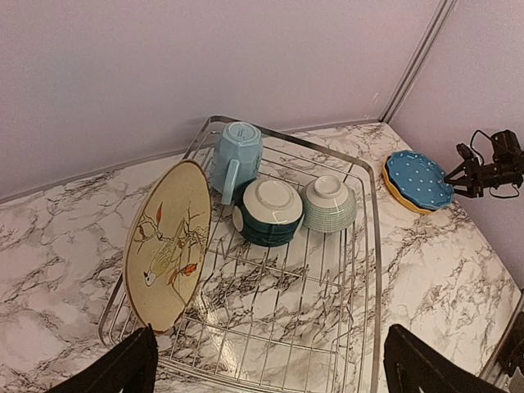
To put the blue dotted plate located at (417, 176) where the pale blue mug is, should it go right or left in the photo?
left

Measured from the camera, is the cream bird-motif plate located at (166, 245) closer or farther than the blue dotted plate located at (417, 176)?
closer

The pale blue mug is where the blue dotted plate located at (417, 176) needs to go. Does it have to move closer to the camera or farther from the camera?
closer

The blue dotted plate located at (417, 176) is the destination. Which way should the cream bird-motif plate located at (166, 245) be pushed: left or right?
right

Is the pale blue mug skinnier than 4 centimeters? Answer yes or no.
no

